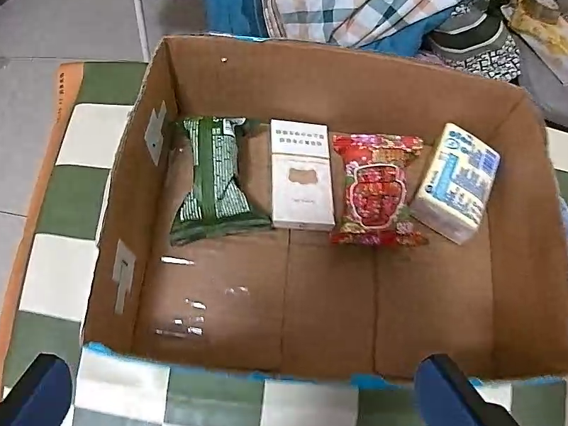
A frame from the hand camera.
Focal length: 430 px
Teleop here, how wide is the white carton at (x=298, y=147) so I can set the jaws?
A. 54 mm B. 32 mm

A

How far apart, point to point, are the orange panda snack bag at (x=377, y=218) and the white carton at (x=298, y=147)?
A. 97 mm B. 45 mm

A

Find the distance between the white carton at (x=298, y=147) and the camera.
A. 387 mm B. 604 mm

A

